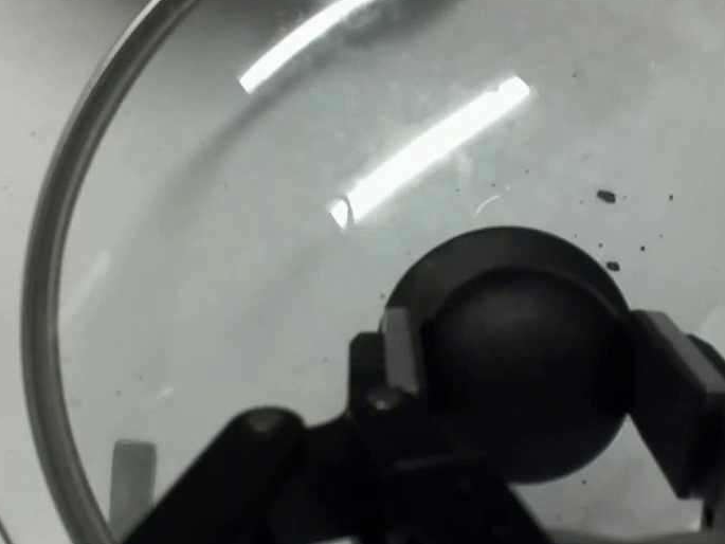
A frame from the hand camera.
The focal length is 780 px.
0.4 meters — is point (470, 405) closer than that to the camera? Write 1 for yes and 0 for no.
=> 1
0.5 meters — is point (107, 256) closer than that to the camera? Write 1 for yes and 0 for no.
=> 1
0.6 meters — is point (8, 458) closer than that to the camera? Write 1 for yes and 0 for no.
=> 1
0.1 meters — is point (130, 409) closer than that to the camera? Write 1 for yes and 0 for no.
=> 0
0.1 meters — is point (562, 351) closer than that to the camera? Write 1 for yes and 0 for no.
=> 0
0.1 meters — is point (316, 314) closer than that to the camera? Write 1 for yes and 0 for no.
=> 0
